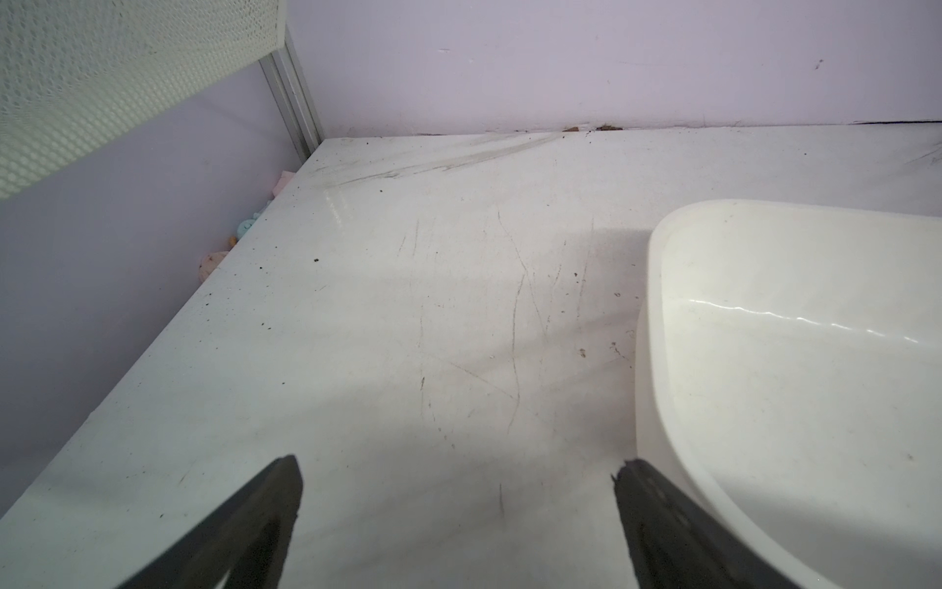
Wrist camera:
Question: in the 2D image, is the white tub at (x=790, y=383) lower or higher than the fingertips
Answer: higher

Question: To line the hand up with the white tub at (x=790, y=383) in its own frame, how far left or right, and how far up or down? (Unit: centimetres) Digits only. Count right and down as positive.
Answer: (17.4, 3.3)

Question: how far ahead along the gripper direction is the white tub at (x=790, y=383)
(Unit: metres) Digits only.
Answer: 0.073

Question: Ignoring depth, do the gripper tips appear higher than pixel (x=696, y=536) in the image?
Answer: yes

